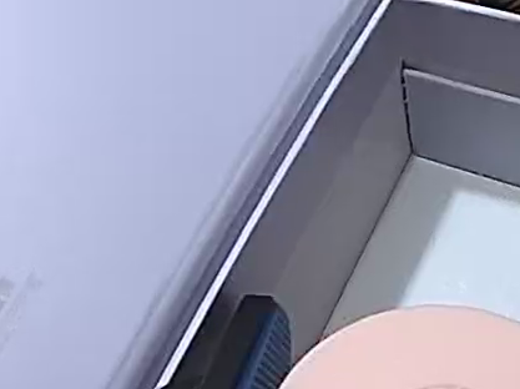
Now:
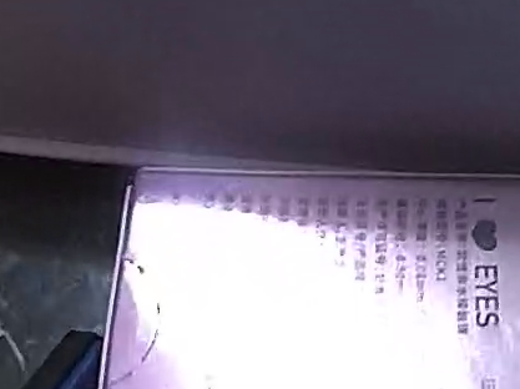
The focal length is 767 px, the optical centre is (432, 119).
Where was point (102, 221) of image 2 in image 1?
out of view
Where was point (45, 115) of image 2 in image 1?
out of view
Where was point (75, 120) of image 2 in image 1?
out of view
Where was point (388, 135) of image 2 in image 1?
out of view
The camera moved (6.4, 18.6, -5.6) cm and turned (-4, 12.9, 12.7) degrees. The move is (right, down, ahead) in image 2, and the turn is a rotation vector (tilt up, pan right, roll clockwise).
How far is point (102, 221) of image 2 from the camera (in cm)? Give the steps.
Match in image 1: out of view, so can't triangulate
Estimated depth ~ 12.6 cm
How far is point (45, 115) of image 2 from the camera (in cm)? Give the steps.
Match in image 1: out of view, so can't triangulate
Estimated depth ~ 12.0 cm
